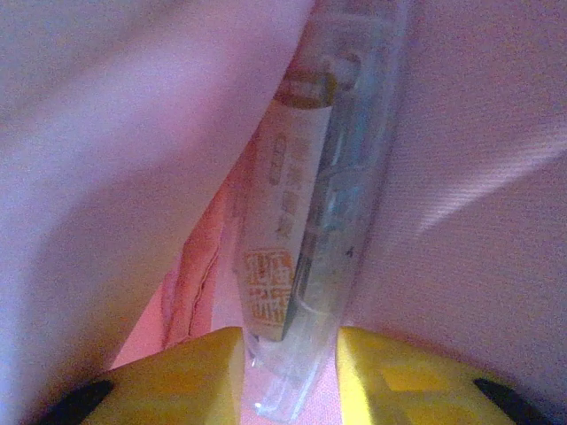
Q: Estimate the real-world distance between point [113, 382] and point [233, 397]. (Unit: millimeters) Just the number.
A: 28
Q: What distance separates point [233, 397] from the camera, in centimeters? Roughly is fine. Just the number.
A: 8
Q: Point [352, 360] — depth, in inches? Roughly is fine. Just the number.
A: 3
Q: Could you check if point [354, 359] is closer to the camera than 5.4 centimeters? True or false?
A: false
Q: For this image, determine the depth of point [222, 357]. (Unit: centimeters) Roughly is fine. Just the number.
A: 7
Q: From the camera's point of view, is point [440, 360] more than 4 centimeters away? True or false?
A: true
